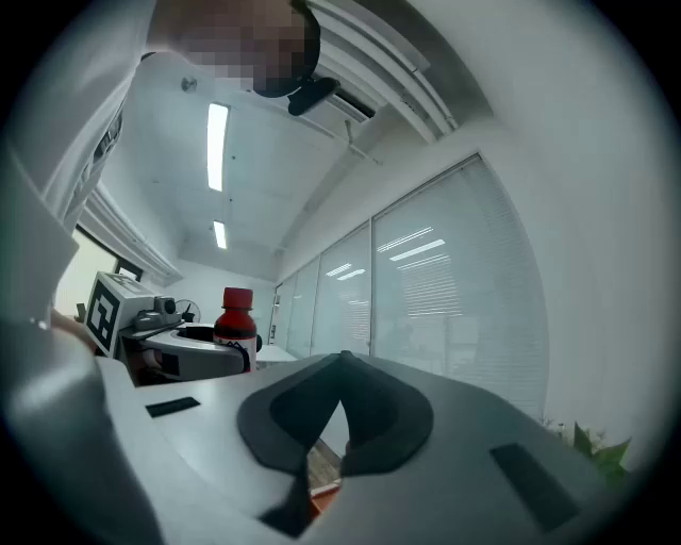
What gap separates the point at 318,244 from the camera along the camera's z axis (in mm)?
2532

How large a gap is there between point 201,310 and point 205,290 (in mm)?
531

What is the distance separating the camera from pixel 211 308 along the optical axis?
11.248 ft

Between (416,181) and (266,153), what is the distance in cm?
190.6

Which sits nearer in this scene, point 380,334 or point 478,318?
point 478,318

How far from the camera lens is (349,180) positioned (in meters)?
2.20

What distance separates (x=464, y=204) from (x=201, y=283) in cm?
515.5

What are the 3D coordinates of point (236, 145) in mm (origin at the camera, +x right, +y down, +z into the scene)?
(-1376, -1651, 1571)

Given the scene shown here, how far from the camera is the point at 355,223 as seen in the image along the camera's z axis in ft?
5.87

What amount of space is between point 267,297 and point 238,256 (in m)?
1.44

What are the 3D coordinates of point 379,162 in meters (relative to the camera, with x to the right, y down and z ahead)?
(0.441, -1.269, 1.649)

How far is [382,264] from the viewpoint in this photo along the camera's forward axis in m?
1.33

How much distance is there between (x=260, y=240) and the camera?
3840mm

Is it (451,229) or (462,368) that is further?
(451,229)

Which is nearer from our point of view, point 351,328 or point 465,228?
point 465,228

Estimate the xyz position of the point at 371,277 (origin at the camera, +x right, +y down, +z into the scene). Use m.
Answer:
(0.263, 0.056, 1.378)

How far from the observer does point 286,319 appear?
312.5 centimetres

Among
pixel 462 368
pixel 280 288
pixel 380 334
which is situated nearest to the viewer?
pixel 462 368

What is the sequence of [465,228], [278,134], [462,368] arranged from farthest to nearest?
[278,134], [465,228], [462,368]

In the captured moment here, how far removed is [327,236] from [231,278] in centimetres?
324.4

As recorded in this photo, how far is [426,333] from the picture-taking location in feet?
2.86

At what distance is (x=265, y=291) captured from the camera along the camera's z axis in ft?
14.25

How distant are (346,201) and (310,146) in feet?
2.82
